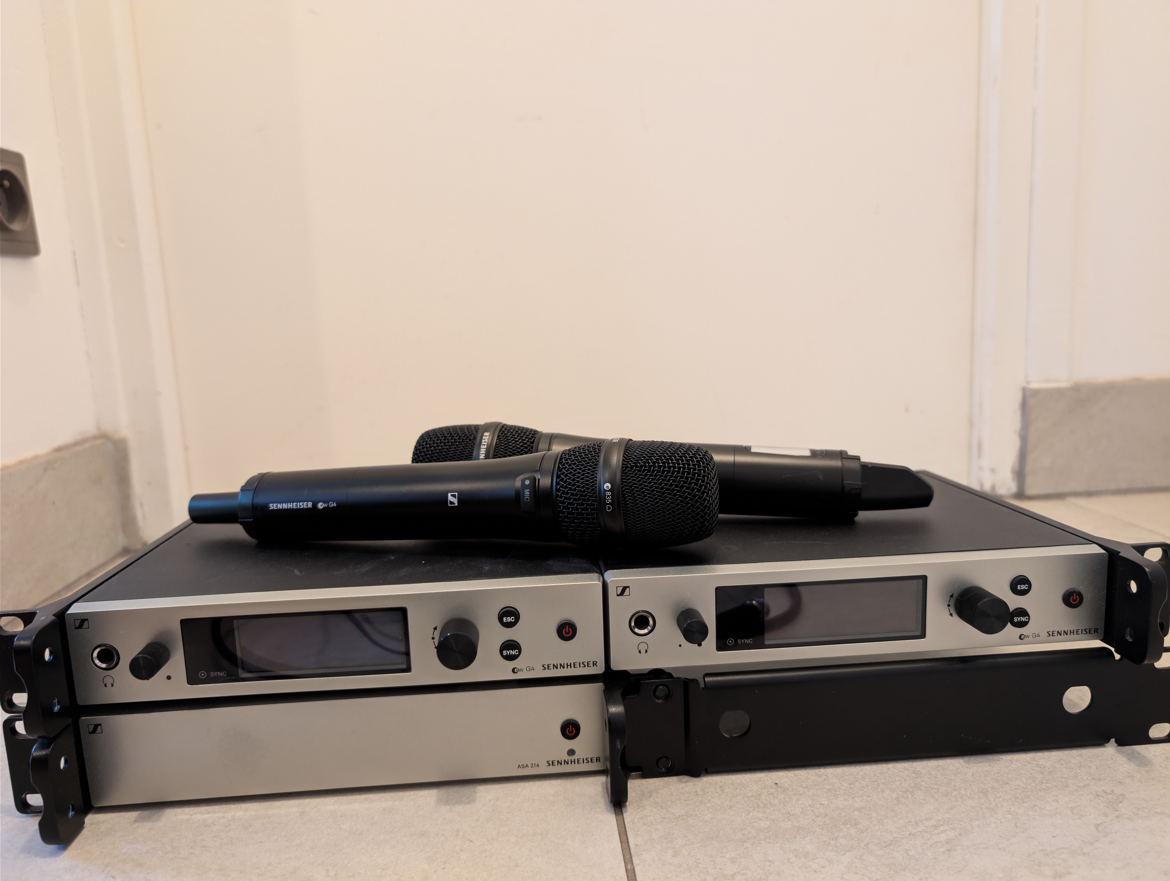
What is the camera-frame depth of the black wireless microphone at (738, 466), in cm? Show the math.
Opposite edges: (412, 453), (933, 493)
True size across the view ≈ 26.3 cm
Size in pixels = √((933 − 412)² + (493 − 453)²) = 523 px
Focal length ≈ 810 px
Depth = focal length × true size ÷ size in pixels = 810 × 26.3 ÷ 523 = 40.7 cm
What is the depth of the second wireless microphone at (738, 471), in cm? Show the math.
Opposite edges: (414, 452), (931, 494)
True size across the view ≈ 26.1 cm
Size in pixels = √((931 − 414)² + (494 − 452)²) = 519 px
Depth = focal length × true size ÷ size in pixels = 810 × 26.1 ÷ 519 = 40.7 cm
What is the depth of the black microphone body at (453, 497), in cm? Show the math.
Opposite edges: (192, 497), (719, 497)
True size across the view ≈ 24.2 cm
Size in pixels = 719 − 192 = 527 px
Depth = focal length × true size ÷ size in pixels = 810 × 24.2 ÷ 527 = 37.2 cm
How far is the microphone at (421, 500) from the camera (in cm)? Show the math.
Opposite edges: (194, 497), (718, 497)
True size across the view ≈ 24.1 cm
Size in pixels = 718 − 194 = 524 px
Depth = focal length × true size ÷ size in pixels = 810 × 24.1 ÷ 524 = 37.3 cm
